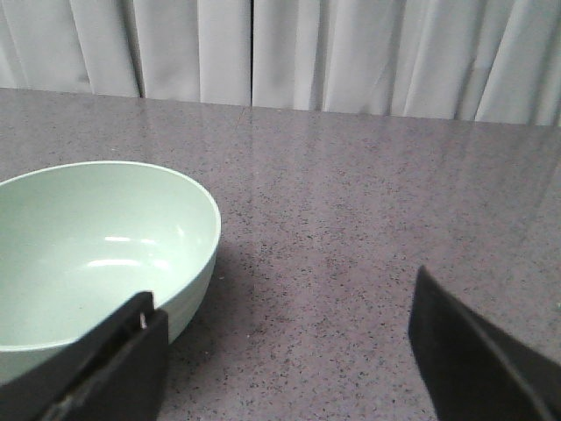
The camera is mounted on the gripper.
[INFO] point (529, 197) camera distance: 0.547 m
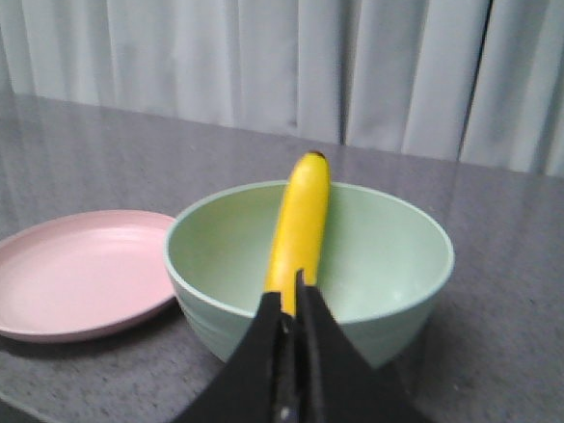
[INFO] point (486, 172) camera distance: 0.718 m
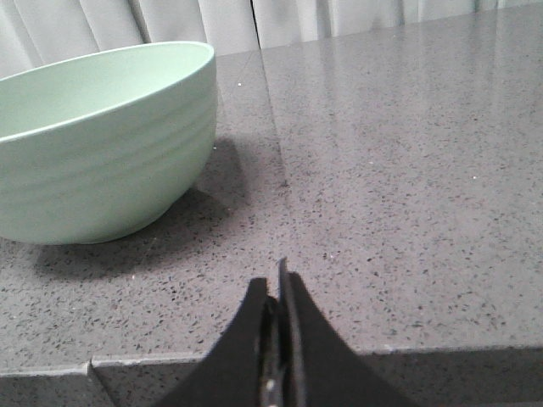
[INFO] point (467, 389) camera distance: 0.179 m
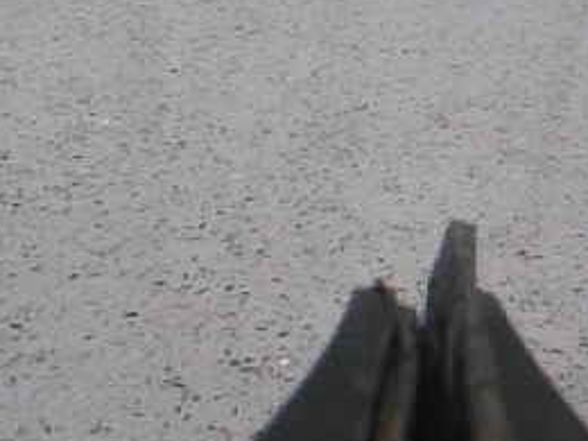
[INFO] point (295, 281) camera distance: 0.276 m
